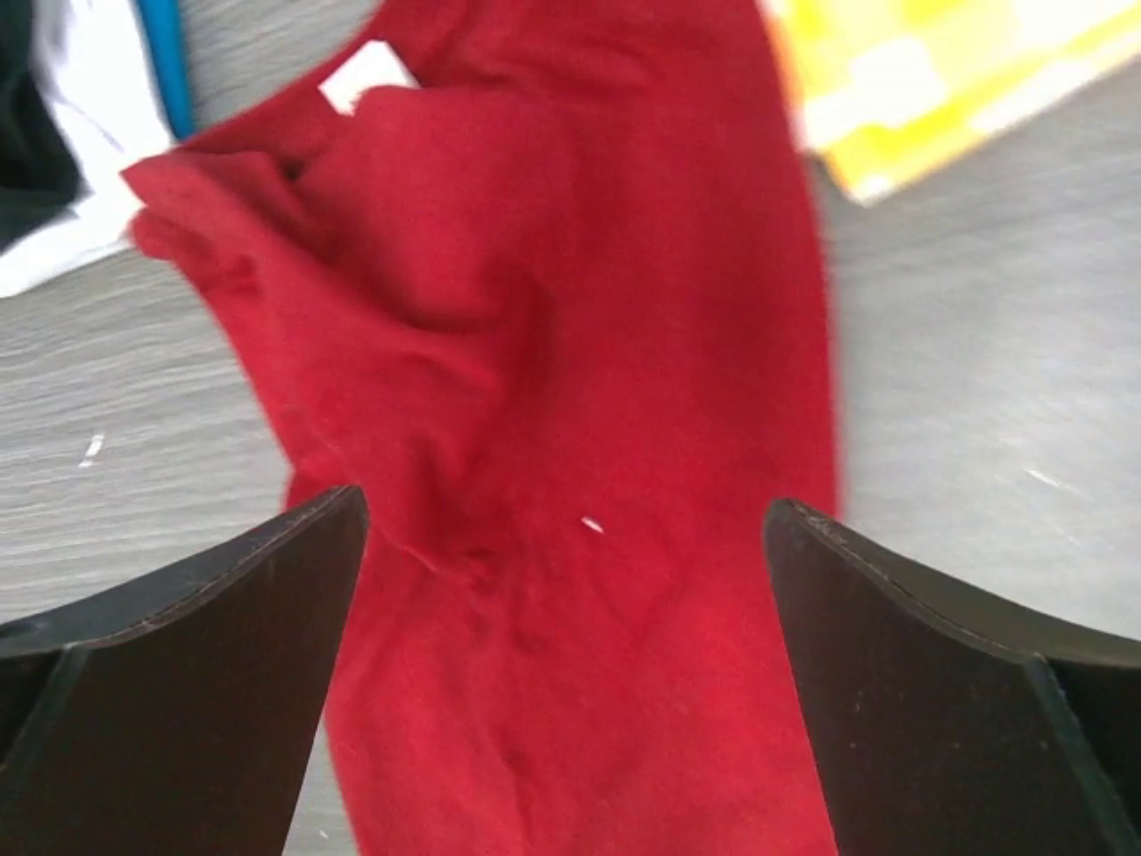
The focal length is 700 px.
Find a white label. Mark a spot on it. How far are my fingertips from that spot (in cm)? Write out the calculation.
Where the fingertips would meet: pixel (560, 511), depth ≈ 14.9 cm
White label: pixel (375, 66), depth ≈ 23.4 cm
Ahead = object depth − fingertip depth = 23.4 − 14.9 = 8.5 cm
Right of the fingertips ≈ -6.4 cm
Down from the fingertips ≈ -14.0 cm
Total distance = √(ahead² + right² + down²) = √(8.5² + (-6.4)² + (-14.0)²) = 17.6 cm
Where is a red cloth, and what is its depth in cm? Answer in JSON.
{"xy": [517, 295], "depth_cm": 23.3}
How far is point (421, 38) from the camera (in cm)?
23.4
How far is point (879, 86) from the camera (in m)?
0.195
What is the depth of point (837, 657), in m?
0.109
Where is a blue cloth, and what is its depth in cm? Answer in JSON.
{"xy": [180, 107], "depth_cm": 26.7}
